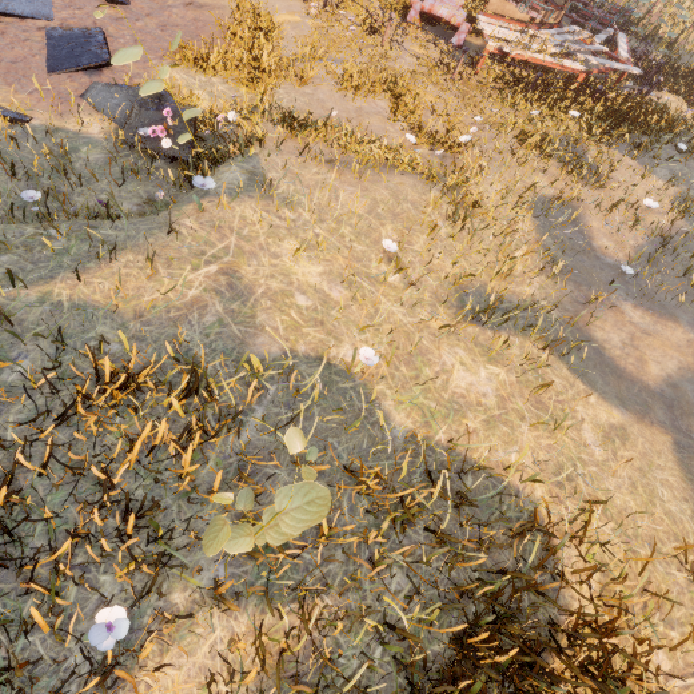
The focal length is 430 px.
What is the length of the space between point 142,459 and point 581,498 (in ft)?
13.0

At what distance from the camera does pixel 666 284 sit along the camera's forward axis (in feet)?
25.8

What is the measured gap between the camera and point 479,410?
4.67 meters

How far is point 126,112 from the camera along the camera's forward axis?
6.45 metres

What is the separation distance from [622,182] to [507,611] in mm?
9556

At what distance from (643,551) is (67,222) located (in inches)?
259

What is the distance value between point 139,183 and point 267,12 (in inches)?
230

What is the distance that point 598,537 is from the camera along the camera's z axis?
4003mm

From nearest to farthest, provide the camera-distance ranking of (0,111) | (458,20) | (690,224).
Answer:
(0,111)
(690,224)
(458,20)

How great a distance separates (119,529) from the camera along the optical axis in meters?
2.79

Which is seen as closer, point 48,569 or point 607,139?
point 48,569

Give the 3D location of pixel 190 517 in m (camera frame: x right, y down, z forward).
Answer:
(-1.13, 1.21, 3.09)

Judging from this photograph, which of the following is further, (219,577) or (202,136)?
(202,136)

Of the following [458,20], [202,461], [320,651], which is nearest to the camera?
[320,651]

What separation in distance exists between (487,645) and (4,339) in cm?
440

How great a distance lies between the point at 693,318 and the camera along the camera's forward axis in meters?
7.44

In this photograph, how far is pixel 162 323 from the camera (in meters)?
3.95

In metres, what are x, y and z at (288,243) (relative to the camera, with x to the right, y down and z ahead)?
(-0.71, -1.26, 5.06)

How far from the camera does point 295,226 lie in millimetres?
5230

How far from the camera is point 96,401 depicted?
135 inches

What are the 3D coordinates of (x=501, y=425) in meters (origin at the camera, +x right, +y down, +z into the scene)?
(1.62, 0.81, 4.66)

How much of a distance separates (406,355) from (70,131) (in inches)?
248

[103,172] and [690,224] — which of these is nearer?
[103,172]
